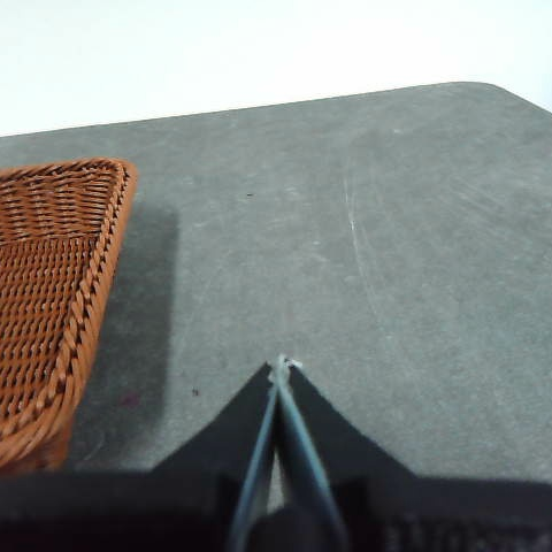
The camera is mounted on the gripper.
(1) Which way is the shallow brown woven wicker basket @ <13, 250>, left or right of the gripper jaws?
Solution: left
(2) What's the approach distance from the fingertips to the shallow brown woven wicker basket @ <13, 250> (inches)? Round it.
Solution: 11
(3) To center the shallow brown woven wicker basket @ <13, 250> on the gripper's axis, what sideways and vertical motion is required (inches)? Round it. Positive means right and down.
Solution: [-8, 2]
